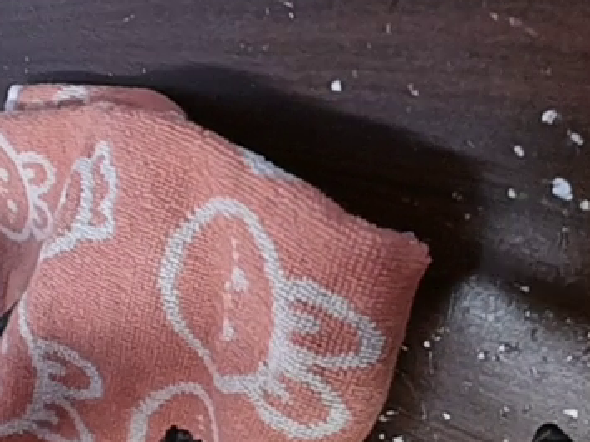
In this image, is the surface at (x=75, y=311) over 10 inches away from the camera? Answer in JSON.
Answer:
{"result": false}
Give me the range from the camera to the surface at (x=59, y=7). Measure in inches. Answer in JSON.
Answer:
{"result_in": 8.7}
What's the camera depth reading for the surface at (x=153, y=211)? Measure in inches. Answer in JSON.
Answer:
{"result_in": 5.8}
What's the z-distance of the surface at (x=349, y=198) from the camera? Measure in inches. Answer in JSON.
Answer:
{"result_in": 5.7}
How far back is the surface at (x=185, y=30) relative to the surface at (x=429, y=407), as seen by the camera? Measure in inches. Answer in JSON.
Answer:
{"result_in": 1.1}
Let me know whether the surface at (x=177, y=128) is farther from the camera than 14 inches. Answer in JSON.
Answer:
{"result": false}
